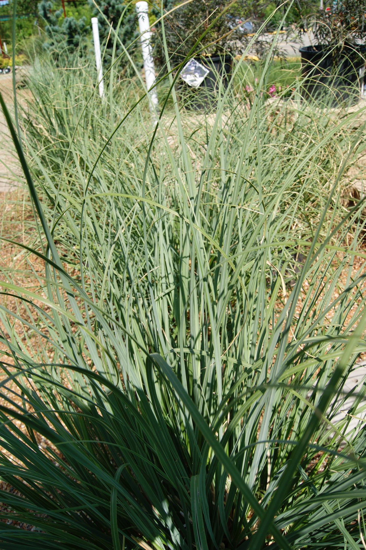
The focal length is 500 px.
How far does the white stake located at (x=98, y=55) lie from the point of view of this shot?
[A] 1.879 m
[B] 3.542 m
B

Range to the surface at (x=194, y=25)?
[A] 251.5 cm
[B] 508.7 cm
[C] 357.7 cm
C

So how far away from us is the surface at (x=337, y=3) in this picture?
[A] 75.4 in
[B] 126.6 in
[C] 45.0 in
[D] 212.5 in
B

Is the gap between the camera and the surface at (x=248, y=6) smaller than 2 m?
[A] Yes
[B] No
B

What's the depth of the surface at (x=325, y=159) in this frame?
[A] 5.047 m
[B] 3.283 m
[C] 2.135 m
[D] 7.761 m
C

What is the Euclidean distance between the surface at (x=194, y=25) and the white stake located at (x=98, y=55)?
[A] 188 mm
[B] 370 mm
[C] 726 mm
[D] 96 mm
C

